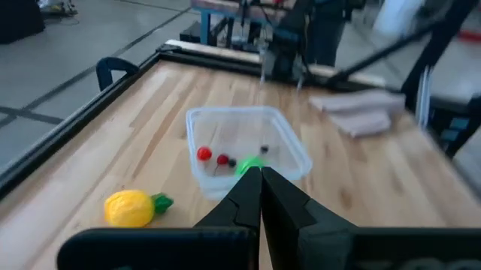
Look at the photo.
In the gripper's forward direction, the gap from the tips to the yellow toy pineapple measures 6in.
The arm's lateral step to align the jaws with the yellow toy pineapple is 6in to the left.
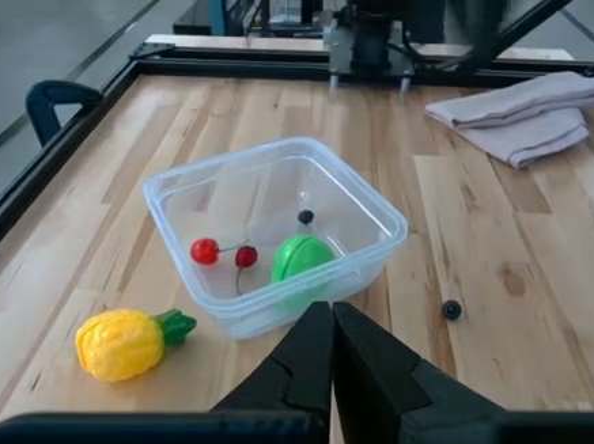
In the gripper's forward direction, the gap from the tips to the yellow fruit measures 6in.
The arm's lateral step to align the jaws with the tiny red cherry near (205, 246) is 4in to the left.
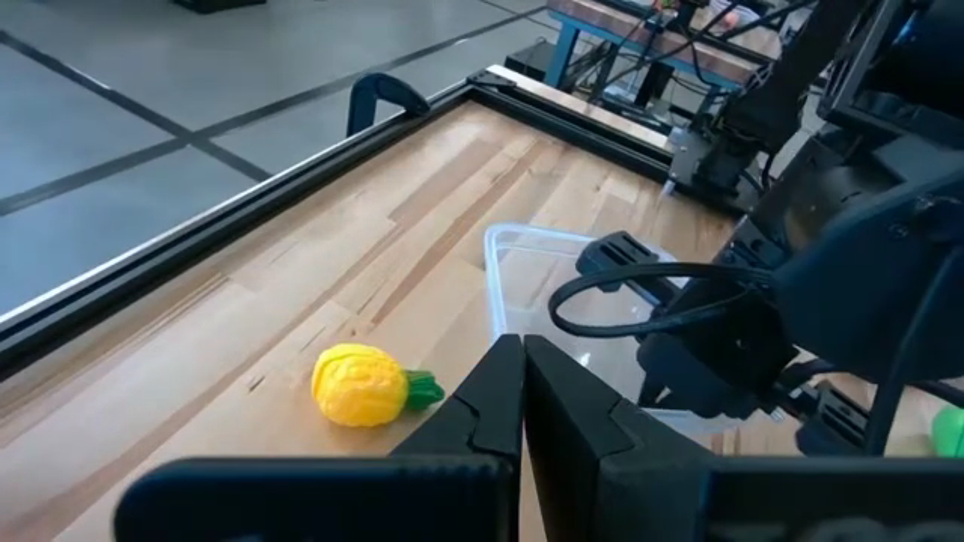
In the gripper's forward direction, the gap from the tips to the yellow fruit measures 6in.
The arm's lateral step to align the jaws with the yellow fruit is 3in to the left.
